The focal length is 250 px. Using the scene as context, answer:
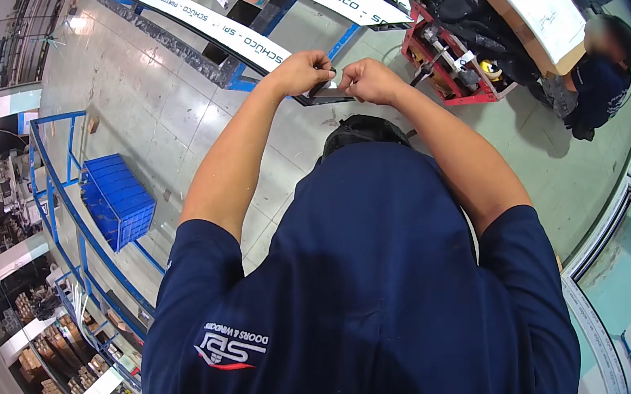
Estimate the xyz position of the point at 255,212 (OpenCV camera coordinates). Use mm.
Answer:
(-405, 101, 1637)

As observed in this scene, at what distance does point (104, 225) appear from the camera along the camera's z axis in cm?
173.7

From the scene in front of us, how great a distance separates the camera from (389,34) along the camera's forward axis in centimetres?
112.0

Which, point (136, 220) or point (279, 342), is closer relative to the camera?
point (279, 342)

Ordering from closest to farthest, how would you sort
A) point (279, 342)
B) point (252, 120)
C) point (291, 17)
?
1. point (279, 342)
2. point (252, 120)
3. point (291, 17)

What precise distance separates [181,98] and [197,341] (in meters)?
1.85

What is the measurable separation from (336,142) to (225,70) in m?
0.36

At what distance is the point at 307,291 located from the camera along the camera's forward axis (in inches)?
7.32

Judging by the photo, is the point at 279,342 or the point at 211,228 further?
the point at 211,228

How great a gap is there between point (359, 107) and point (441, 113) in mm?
1019

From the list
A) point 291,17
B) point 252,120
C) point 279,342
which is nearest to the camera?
point 279,342

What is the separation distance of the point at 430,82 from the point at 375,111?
0.33 m

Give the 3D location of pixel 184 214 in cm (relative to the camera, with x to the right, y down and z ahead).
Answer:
(-17.8, 2.3, 30.5)

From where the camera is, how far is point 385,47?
114.5 cm

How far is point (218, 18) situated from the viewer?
0.47 metres

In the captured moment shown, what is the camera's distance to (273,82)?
0.36m

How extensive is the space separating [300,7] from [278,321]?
1.55m

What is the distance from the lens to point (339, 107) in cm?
129.6

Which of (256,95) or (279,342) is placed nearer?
(279,342)

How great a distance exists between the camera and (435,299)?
15.5 cm

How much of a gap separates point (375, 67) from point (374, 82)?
28 mm

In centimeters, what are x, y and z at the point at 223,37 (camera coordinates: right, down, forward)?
(-21.7, -39.2, 48.3)

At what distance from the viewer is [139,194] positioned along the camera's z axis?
1.77 meters
